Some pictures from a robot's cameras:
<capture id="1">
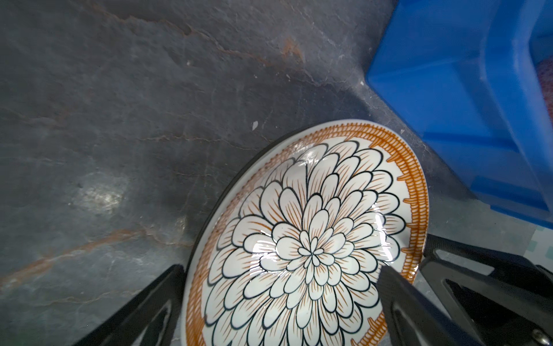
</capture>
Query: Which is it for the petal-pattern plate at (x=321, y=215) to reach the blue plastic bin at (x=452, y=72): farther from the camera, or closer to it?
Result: Closer
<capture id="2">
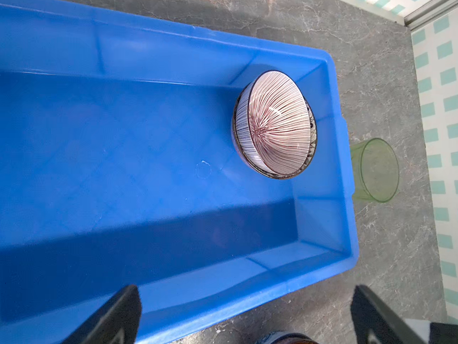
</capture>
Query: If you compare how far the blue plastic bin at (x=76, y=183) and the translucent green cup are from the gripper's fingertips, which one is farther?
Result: The translucent green cup
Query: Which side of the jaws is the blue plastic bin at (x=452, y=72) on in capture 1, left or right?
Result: Right
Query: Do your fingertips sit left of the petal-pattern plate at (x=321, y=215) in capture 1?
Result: Yes
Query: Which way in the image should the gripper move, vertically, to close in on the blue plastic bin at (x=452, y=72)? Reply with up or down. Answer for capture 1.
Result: Up
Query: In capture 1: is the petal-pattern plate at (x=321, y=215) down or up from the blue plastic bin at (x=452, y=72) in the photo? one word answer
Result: Down
